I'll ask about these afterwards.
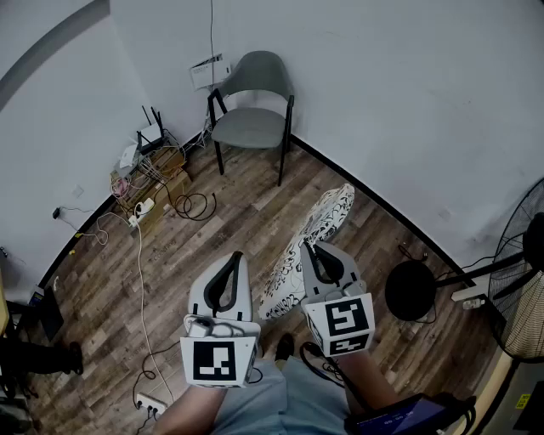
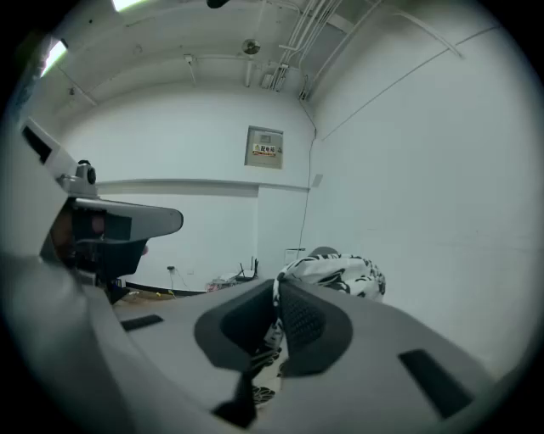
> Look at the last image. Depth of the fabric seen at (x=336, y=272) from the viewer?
It's roughly 0.11 m from the lens.
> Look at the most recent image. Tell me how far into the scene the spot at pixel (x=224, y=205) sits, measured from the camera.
1.50 m or so.
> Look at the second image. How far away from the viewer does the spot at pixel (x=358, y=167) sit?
Close to 0.98 m.
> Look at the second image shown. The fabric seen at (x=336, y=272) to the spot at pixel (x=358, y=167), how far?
About 1.21 m apart.
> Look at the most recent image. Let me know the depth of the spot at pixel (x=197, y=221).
Around 1.42 m.
